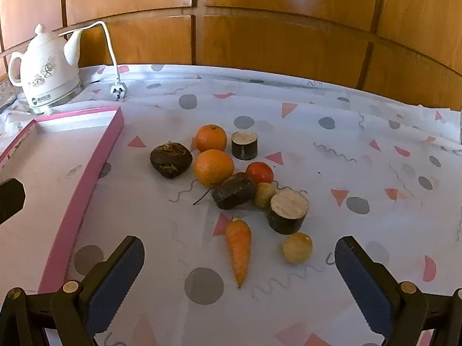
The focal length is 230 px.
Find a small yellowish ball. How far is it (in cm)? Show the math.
Location: (263, 195)
Endpoints: (262, 207), (267, 183)
Apparent size = sqrt((267 - 262)**2 + (207 - 183)**2) = 25 px
Physical size ~ 2.4 cm
Distance = focal length * physical size / apparent size = 230 * 2.4 / 25 = 22.1 cm
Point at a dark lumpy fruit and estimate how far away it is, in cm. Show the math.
Location: (170, 159)
Endpoints: (155, 169), (187, 148)
Apparent size = sqrt((187 - 155)**2 + (169 - 148)**2) = 38 px
Physical size ~ 4.4 cm
Distance = focal length * physical size / apparent size = 230 * 4.4 / 38 = 26.6 cm
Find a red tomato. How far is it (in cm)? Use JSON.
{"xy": [260, 172], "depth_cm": 24.5}
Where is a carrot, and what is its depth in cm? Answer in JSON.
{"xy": [239, 249], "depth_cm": 18.0}
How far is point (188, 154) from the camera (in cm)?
25.9
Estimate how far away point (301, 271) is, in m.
0.178
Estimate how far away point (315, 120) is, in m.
0.363
